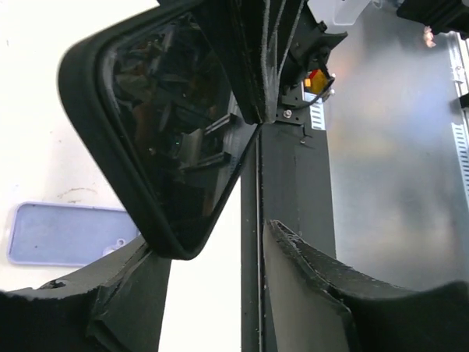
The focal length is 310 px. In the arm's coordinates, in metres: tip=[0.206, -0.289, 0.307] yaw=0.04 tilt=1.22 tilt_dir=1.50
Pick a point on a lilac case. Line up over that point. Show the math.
Lilac case: at (51, 234)
Where the gripper would land: (162, 269)
Gap right in the picture ~ -0.141 m
Gap up in the picture ~ 0.037 m
Picture right, in the arm's axes = (cos(yaw), sin(yaw)) = (cos(0.04), sin(0.04)) = (0.999, 0.040)
Picture up, in the arm's axes = (-sin(yaw), cos(yaw)) = (-0.040, 0.999)
Move = gap right * picture right + gap up * picture up = -0.141 * (0.999, 0.040) + 0.037 * (-0.040, 0.999) = (-0.142, 0.031) m
New position = tip + move = (0.206, -0.289) + (-0.142, 0.031) = (0.064, -0.258) m
Length of the move = sqrt((-0.142)**2 + 0.031**2) = 0.145 m
Lined up before the move (within 0.02 m)? 0.145 >= 0.02, so no
